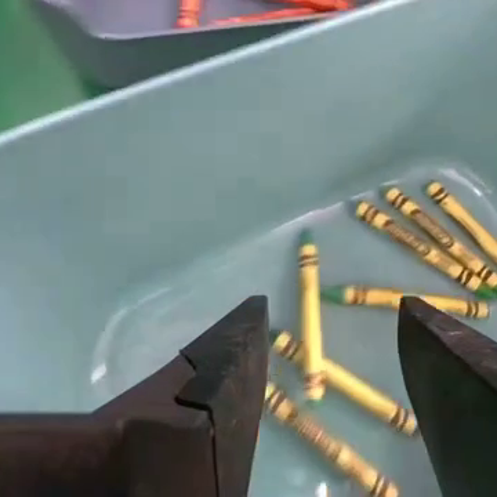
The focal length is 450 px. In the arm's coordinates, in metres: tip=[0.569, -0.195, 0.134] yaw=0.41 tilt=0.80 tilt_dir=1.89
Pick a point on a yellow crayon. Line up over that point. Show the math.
Yellow crayon: pixel (338, 453)
Where the gripper would land: (300, 386)
Error right in the picture ~ 0.018 m
Error up in the picture ~ -0.029 m
Picture right, in the arm's axes = (cos(yaw), sin(yaw)) = (cos(0.41), sin(0.41)) = (0.917, 0.399)
Picture up, in the arm's axes = (-sin(yaw), cos(yaw)) = (-0.399, 0.917)
Move = error right * picture right + error up * picture up = 0.018 * (0.917, 0.399) + (-0.029) * (-0.399, 0.917) = (0.028, -0.019) m
Goal = tip + move = (0.569, -0.195) + (0.028, -0.019) = (0.597, -0.214) m
Distance to move = sqrt(0.028**2 + (-0.019)**2) = 0.034 m
Already lined up (within 0.02 m)? 0.034 >= 0.02, so no
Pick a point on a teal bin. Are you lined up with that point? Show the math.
Teal bin: pixel (84, 236)
Where the gripper would land: (300, 386)
Error right in the picture ~ -0.084 m
Error up in the picture ~ 0.042 m
Picture right, in the arm's axes = (cos(yaw), sin(yaw)) = (cos(0.41), sin(0.41)) = (0.917, 0.399)
Picture up, in the arm's axes = (-sin(yaw), cos(yaw)) = (-0.399, 0.917)
Move = error right * picture right + error up * picture up = -0.084 * (0.917, 0.399) + 0.042 * (-0.399, 0.917) = (-0.094, 0.005) m
Goal = tip + move = (0.569, -0.195) + (-0.094, 0.005) = (0.475, -0.190) m
Distance to move = sqrt((-0.094)**2 + 0.005**2) = 0.094 m
Lined up (within 0.02 m)? 0.094 >= 0.02, so no
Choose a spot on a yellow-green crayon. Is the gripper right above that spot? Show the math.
Yellow-green crayon: pixel (369, 214)
Where the gripper would land: (300, 386)
Error right in the picture ~ 0.038 m
Error up in the picture ~ 0.092 m
Picture right, in the arm's axes = (cos(yaw), sin(yaw)) = (cos(0.41), sin(0.41)) = (0.917, 0.399)
Picture up, in the arm's axes = (-sin(yaw), cos(yaw)) = (-0.399, 0.917)
Move = error right * picture right + error up * picture up = 0.038 * (0.917, 0.399) + 0.092 * (-0.399, 0.917) = (-0.002, 0.100) m
Goal = tip + move = (0.569, -0.195) + (-0.002, 0.100) = (0.567, -0.095) m
Distance to move = sqrt((-0.002)**2 + 0.100**2) = 0.100 m
Lined up (within 0.02 m)? 0.100 >= 0.02, so no
